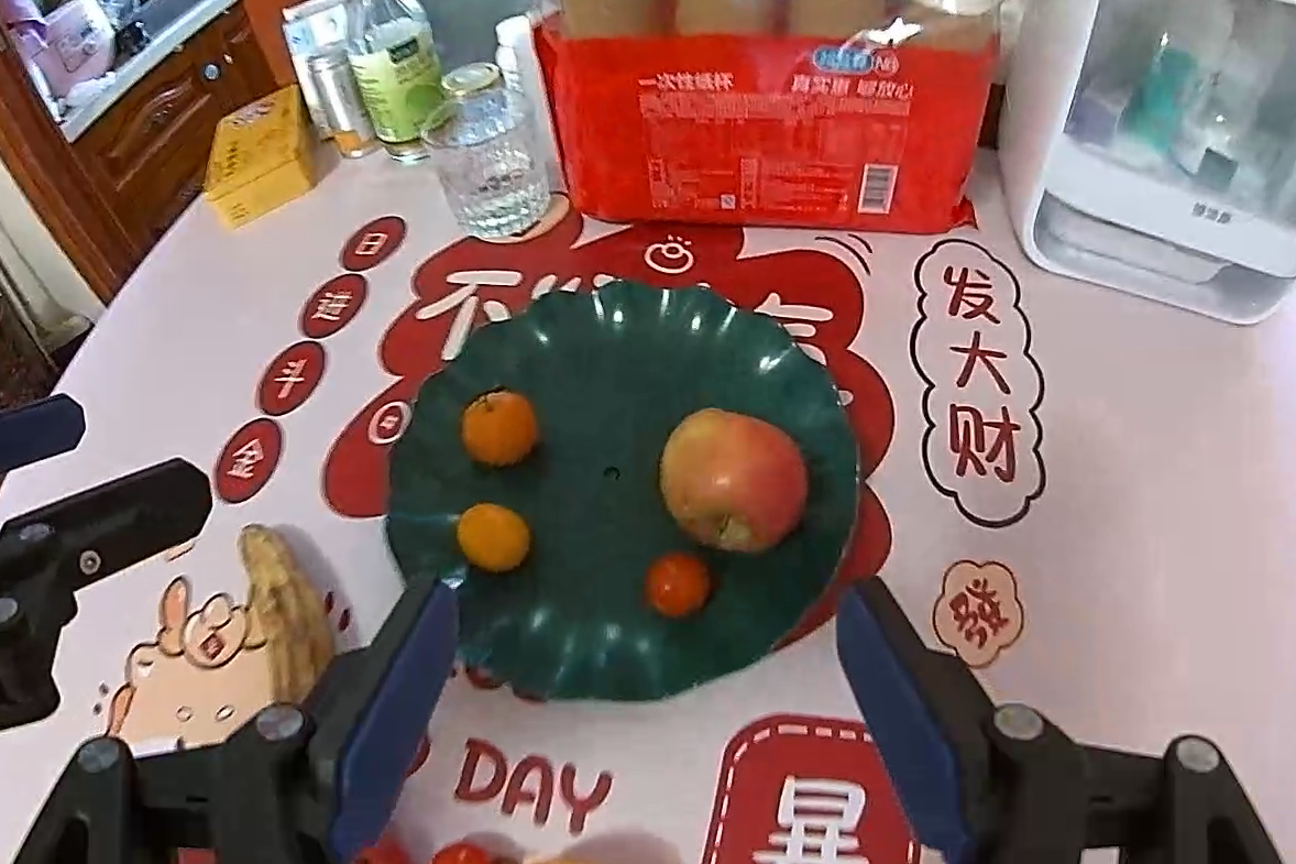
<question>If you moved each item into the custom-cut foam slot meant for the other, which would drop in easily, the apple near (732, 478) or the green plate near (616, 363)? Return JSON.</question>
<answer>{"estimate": "the apple"}</answer>
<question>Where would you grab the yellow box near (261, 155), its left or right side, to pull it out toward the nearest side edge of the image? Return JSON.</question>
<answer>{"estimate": "left"}</answer>
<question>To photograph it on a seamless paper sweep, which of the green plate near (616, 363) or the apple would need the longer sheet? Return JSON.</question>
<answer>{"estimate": "the green plate"}</answer>
